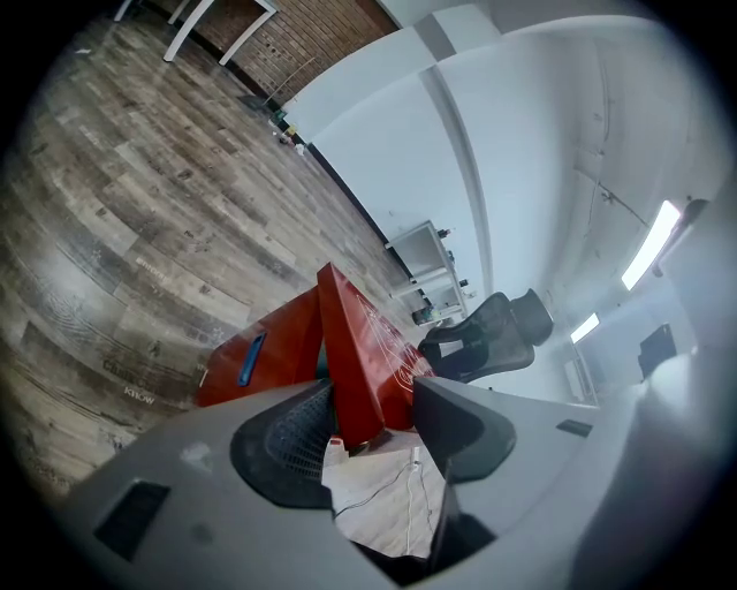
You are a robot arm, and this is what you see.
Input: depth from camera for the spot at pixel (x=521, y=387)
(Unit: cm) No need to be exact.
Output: 331 centimeters.
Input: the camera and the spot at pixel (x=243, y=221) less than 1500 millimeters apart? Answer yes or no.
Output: Yes.
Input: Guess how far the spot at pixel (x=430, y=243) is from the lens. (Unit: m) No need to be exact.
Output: 2.53 meters.
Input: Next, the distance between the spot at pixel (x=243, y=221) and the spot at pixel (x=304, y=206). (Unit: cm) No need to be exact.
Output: 55 centimeters.
